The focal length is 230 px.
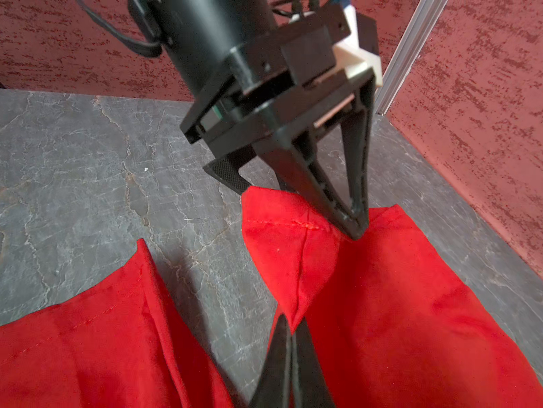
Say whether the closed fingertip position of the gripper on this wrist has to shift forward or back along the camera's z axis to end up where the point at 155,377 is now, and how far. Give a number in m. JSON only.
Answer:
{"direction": "forward", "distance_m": 0.055}

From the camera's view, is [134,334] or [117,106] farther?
[117,106]

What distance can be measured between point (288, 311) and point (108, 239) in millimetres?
207

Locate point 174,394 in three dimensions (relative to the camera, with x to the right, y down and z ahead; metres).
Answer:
(-0.059, 0.109, 0.148)

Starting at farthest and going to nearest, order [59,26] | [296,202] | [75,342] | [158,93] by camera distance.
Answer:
1. [158,93]
2. [59,26]
3. [75,342]
4. [296,202]

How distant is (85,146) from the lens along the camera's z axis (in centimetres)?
28.9

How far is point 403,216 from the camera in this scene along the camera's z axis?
27.9cm

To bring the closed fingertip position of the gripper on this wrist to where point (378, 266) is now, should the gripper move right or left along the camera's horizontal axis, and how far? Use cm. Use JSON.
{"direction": "right", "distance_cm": 10.7}

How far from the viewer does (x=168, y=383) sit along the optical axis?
15.0 centimetres

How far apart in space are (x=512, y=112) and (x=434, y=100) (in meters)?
0.14

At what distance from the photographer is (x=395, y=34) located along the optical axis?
459mm

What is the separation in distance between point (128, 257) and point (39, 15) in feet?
1.18

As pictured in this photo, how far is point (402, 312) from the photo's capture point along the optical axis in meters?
0.21

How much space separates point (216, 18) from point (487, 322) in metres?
0.32

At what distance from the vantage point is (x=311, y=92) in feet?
0.27

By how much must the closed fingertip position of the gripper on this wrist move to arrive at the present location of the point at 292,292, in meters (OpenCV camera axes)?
(0.003, -0.015, -0.002)

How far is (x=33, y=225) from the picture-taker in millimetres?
218

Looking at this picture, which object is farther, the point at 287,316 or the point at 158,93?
the point at 158,93

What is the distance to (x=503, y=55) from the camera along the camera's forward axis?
1.097 feet

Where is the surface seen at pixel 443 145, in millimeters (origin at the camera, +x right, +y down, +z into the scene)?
(351, -112, 438)

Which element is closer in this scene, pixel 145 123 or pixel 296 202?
pixel 296 202

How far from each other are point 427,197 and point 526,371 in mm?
229

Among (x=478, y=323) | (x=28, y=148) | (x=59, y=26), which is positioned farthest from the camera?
(x=59, y=26)

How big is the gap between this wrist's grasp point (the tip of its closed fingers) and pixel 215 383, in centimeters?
10.4

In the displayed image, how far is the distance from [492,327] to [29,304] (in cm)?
39.3

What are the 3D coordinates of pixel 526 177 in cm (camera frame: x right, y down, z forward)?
(39.2, -3.7, 32.2)

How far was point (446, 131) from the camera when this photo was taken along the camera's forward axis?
43.0 cm
